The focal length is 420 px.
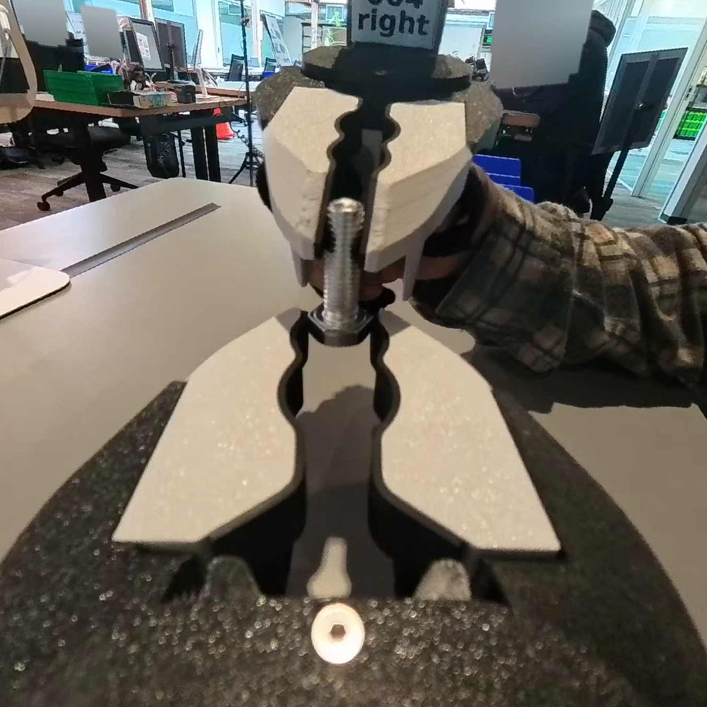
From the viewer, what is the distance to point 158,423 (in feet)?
0.269

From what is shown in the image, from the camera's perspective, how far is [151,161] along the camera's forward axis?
122.80 inches

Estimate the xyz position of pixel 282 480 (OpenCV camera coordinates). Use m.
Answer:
(-0.012, 0.022, 0.072)

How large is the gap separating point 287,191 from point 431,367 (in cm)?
6.0

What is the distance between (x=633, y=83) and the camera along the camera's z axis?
1.413 metres

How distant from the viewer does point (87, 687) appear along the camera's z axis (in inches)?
1.75

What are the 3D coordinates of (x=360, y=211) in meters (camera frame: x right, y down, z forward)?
(0.001, -0.036, 0.103)

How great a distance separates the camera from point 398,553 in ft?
0.246

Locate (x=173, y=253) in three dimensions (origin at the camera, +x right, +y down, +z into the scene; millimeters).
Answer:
(-219, -123, 498)

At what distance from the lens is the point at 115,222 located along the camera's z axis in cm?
57.5

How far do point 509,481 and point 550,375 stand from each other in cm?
30.5

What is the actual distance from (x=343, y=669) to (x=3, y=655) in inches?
1.61

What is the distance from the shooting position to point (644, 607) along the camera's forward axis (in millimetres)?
58

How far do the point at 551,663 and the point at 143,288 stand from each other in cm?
45.2

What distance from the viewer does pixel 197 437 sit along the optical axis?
79 mm

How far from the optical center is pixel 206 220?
2.009ft
